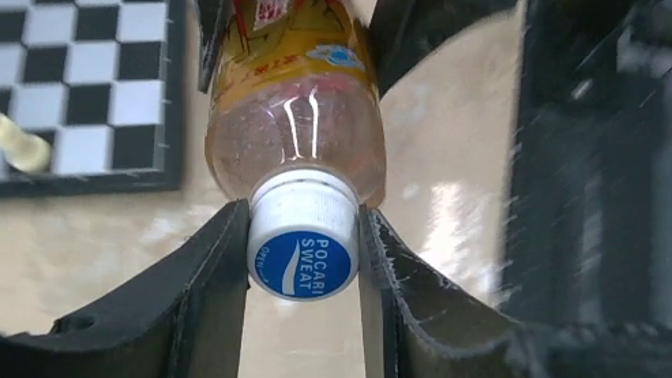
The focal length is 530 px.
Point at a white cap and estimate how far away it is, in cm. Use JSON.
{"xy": [303, 244], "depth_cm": 13.1}
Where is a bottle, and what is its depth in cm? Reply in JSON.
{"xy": [293, 141], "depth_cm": 16.2}
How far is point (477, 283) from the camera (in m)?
0.373
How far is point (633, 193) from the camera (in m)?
0.400
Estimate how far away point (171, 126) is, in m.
0.386
